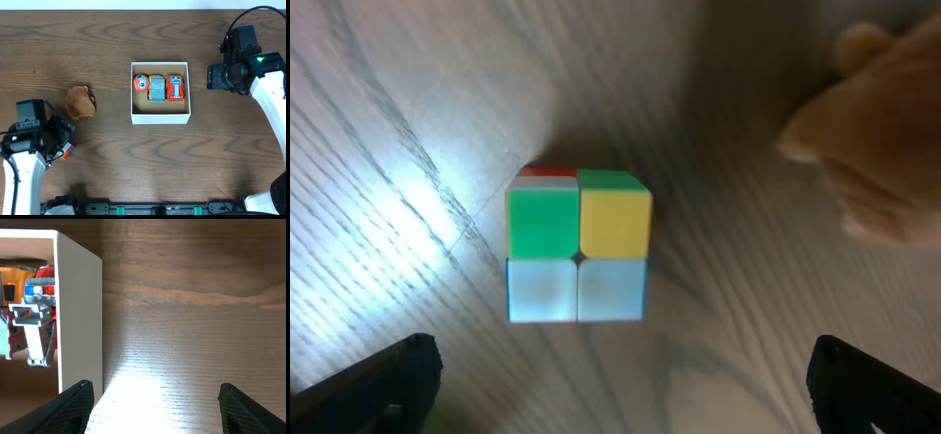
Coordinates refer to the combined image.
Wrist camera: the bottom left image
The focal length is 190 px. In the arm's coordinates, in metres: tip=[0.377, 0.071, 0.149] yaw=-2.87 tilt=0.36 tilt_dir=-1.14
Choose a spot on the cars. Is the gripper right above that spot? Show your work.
Cars: at (22, 314)
Spot straight below the gripper: (163, 343)
Error right in the image ~ -0.126 m
Error up in the image ~ 0.039 m
Image right, in the arm's axes = (cos(yaw), sin(yaw)) = (cos(-2.87), sin(-2.87)) = (-0.963, -0.268)
Image up, in the arm's axes = (-sin(yaw), cos(yaw)) = (0.268, -0.963)
Move = error right * image right + error up * image up = -0.126 * (-0.963, -0.268) + 0.039 * (0.268, -0.963) = (0.132, -0.004) m
Goal = tip + move = (0.377, 0.071) + (0.132, -0.004) = (0.509, 0.067) m
Distance to move = sqrt(0.132**2 + (-0.004)**2) = 0.132 m
Lined up (within 0.02 m)? 0.132 >= 0.02, so no
